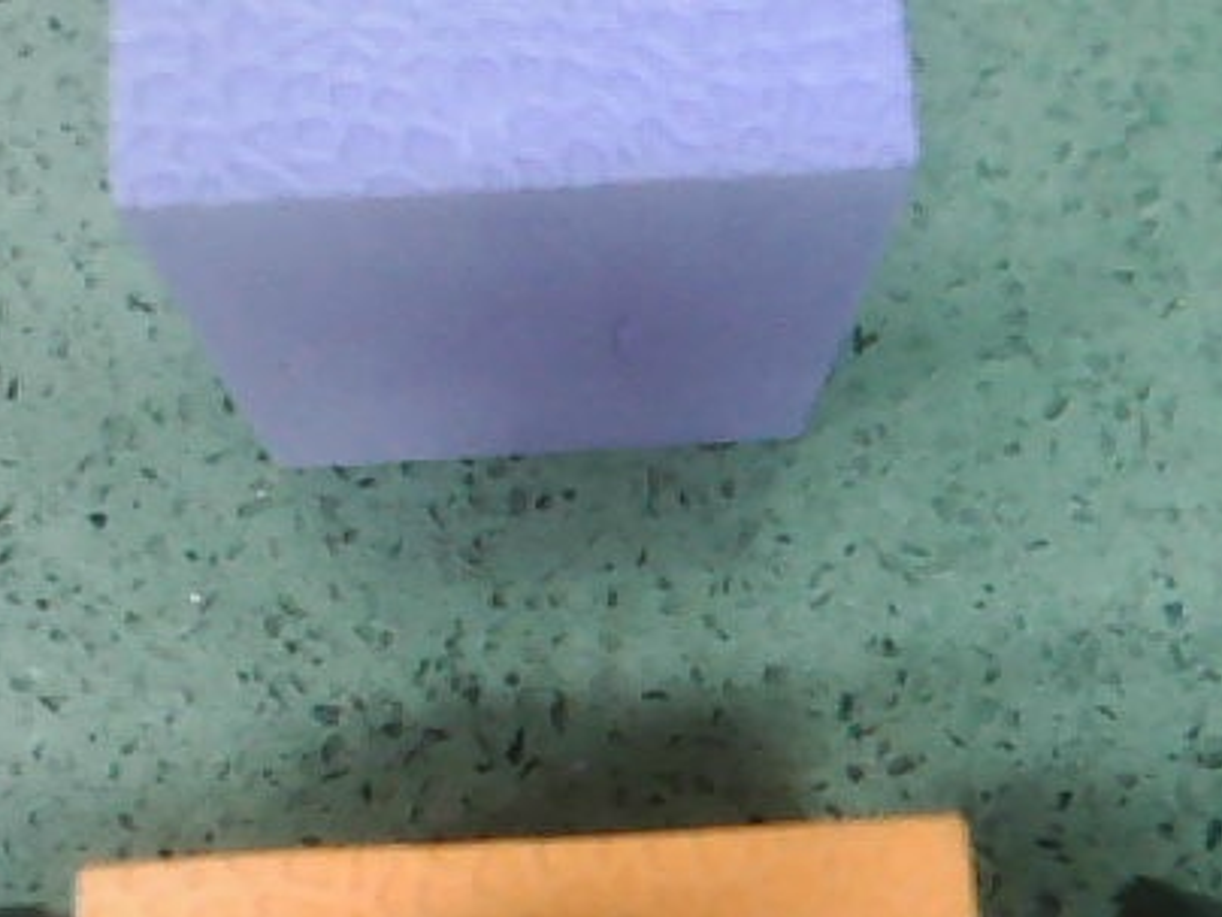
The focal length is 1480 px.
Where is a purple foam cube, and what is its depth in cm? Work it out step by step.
Position in the image: (518, 216)
Edges: (128, 233), (890, 233)
Size in pixels = 890 - 128 = 762 px
Actual size ≈ 5.9 cm
Depth = focal length * actual size / size in pixels = 1480 * 5.9 / 762 = 11.5 cm
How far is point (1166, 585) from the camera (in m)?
0.164
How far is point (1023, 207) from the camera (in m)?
0.173
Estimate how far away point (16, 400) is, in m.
0.168
